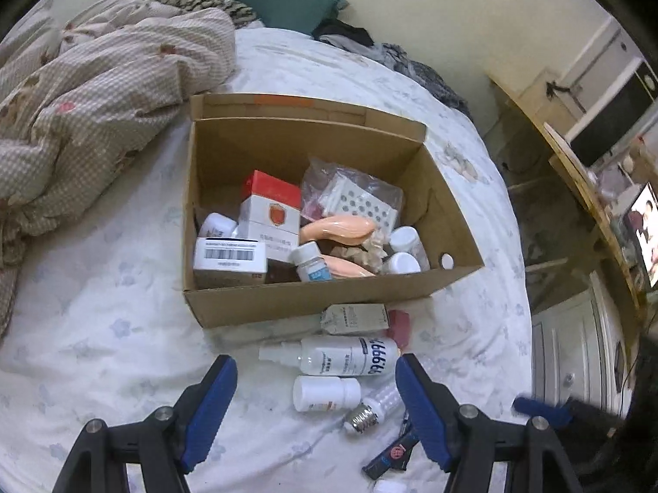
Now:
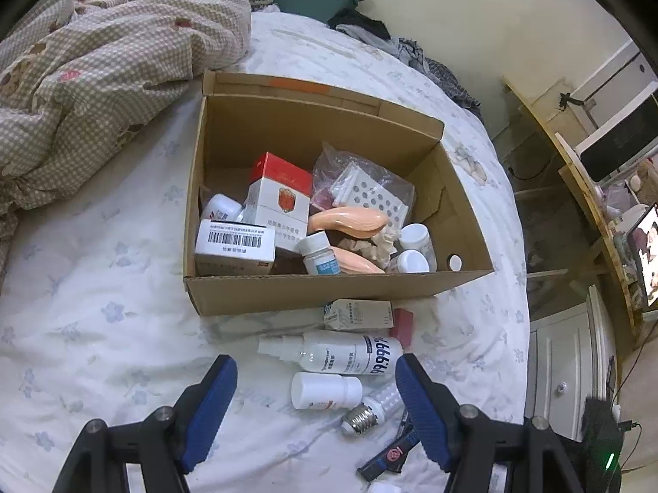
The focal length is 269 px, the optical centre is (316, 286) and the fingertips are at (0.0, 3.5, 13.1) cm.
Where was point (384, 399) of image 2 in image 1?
[383, 398]
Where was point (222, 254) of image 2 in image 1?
[217, 269]
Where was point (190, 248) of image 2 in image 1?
[188, 264]
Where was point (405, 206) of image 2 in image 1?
[393, 210]
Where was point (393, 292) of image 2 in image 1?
[387, 295]
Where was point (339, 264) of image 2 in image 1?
[330, 271]
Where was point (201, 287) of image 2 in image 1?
[200, 299]
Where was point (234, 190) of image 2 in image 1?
[227, 208]
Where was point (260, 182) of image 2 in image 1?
[250, 199]
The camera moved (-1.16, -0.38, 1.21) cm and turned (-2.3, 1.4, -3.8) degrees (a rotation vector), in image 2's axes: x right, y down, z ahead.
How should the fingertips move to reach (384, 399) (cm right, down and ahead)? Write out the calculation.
In image 1: (383, 398)
Lens distortion: small
With the camera's turn undone = (383, 398) rotated by (2.3, -1.4, 3.8) degrees = (368, 389)
Parallax in x = 368 − 384 = -16 px
Pixels from centre = 368 − 316 = 52 px
Depth = (focal length × move right − pixels from centre × move ahead) / parallax = (269 × (-1.16) − 52 × 1.21) / (-16) = (-312.04 − 62.92) / (-16) = -374.96 / (-16) = 23.4 cm
Right of the camera ≈ 6.4 cm
Down from the camera ≈ 10.7 cm
Offset = (right, down, depth) − fingertips = (6.4, 10.7, 23.4) − (0.0, 3.5, 13.1) = (6.4, 7.2, 10.3) cm
Would closing now pinch that exact spot? no
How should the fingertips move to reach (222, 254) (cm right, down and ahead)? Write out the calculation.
In image 1: (217, 269)
Lens distortion: small
With the camera's turn undone = (217, 269) rotated by (2.3, -1.4, 3.8) degrees = (211, 251)
Parallax in x = 211 − 222 = -11 px
Pixels from centre = 211 − 316 = -105 px
Depth = (focal length × move right − pixels from centre × move ahead) / parallax = (269 × (-1.16) − (-105) × 1.21) / (-11) = (-312.04 − (-127.05)) / (-11) = -184.99 / (-11) = 16.8 cm
Right of the camera ≈ -6.2 cm
Down from the camera ≈ -2.1 cm
Offset = (right, down, depth) − fingertips = (-6.2, -2.1, 16.8) − (0.0, 3.5, 13.1) = (-6.2, -5.6, 3.7) cm
Would closing now pinch that exact spot? no
